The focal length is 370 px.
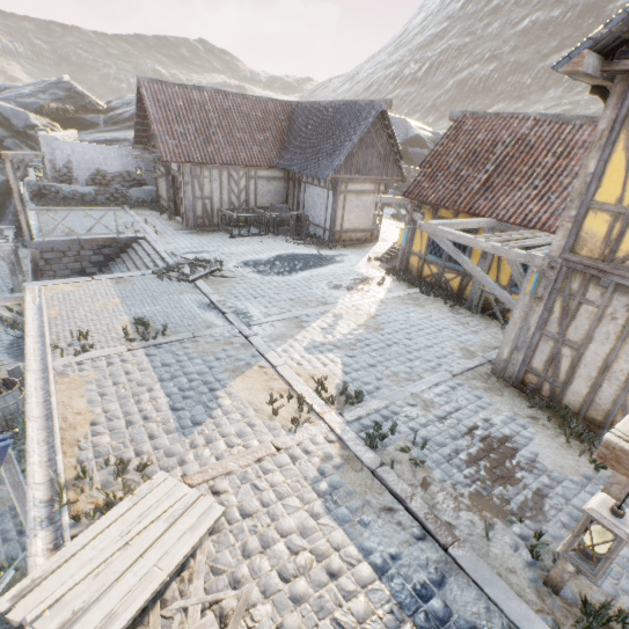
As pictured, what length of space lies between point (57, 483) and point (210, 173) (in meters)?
15.1

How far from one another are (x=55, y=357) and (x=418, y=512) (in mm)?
7590

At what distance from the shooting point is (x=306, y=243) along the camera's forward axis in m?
17.4

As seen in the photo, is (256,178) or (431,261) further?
(256,178)

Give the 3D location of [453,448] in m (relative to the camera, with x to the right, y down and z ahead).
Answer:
(2.42, 2.33, 6.30)

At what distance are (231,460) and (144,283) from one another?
7889 millimetres

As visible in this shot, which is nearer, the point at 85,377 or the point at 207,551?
the point at 207,551

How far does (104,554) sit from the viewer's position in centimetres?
413

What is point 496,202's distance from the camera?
1097 cm

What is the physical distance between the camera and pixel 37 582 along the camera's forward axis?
3.80m

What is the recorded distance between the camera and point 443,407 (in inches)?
288

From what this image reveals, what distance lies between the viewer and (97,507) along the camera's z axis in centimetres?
462

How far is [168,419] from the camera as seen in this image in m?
6.39

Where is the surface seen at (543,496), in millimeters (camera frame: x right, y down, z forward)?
(3547, 2808, 5543)

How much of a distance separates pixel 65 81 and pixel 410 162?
29.0m

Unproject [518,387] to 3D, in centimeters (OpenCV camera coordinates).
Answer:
(453, 162, 804)

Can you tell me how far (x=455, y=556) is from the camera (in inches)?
178

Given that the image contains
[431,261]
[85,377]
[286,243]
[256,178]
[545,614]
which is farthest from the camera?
[256,178]

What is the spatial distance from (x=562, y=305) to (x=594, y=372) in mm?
1375

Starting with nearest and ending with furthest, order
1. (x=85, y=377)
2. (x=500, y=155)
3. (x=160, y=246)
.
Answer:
(x=85, y=377), (x=500, y=155), (x=160, y=246)

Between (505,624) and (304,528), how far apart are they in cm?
248

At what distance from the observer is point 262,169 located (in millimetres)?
18536

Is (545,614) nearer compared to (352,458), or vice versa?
(545,614)
